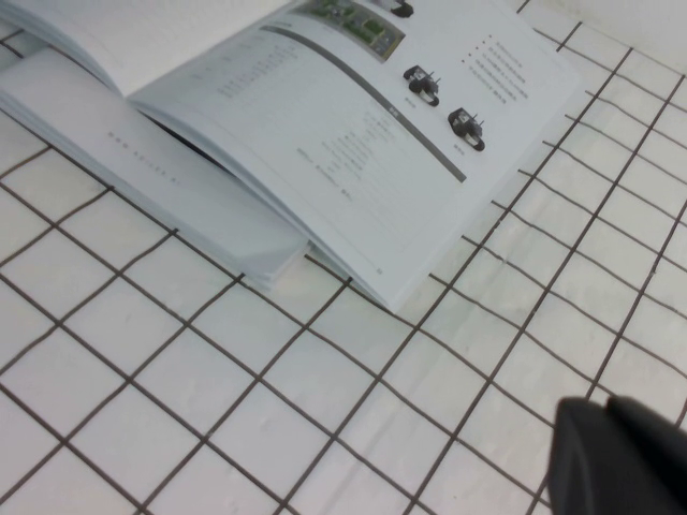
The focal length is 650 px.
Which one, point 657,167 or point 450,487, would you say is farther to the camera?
point 657,167

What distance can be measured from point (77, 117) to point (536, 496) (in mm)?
334

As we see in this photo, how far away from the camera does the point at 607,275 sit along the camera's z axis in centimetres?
42.6

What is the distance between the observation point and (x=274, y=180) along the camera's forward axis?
377 mm

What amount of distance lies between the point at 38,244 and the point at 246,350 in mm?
128

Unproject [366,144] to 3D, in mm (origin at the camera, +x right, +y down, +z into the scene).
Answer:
(16, -81, 416)

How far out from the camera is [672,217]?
1.540 feet

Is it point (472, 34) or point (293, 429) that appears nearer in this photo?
point (293, 429)

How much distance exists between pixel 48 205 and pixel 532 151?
0.328 meters

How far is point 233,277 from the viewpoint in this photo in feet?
1.209

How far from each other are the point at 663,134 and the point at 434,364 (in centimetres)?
30.2

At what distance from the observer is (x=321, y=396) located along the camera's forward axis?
1.118 feet

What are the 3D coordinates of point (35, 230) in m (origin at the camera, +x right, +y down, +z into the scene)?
(-0.168, -0.023, 0.361)

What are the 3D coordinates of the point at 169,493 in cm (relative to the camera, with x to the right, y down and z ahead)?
(-8.0, 10.3, 30.4)

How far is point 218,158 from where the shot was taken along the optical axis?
38.0 centimetres

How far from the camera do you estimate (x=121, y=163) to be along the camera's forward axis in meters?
0.382

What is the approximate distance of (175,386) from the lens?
33.0 cm

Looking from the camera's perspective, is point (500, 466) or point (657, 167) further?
point (657, 167)

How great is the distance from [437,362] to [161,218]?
0.179 m

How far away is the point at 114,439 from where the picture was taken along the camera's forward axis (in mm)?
312

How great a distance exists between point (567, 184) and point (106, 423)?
341 mm
